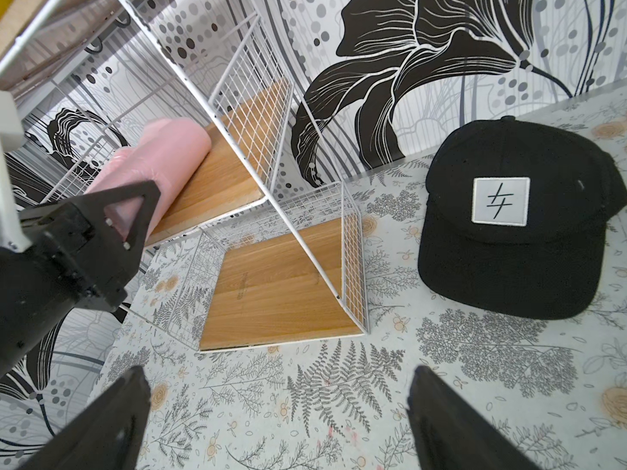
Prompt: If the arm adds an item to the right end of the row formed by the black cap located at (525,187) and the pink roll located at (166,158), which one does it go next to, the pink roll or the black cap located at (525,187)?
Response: the black cap

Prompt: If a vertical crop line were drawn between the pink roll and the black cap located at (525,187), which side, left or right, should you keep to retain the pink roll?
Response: left

